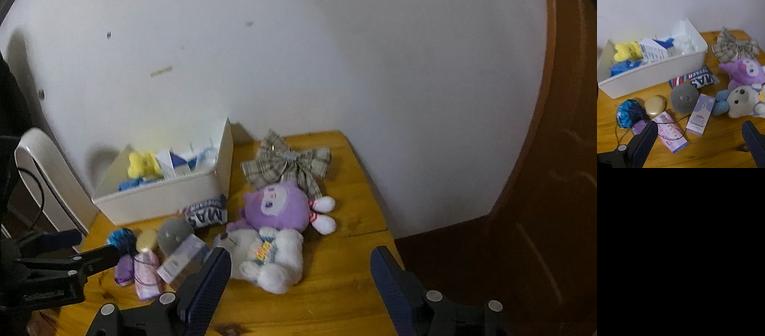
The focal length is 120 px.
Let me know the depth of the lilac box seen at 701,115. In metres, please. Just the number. 0.233
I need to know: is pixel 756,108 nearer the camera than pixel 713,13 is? Yes
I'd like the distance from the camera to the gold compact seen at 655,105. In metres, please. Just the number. 0.277
